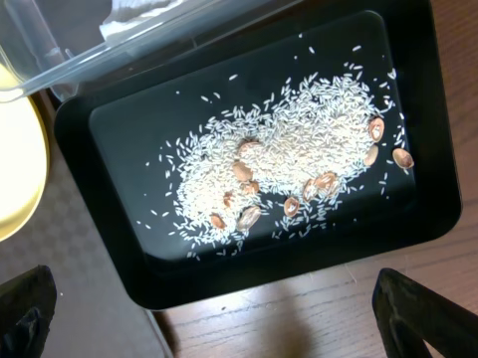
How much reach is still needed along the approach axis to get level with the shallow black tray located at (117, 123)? 19.6 cm.
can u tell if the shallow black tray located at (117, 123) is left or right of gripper Left.
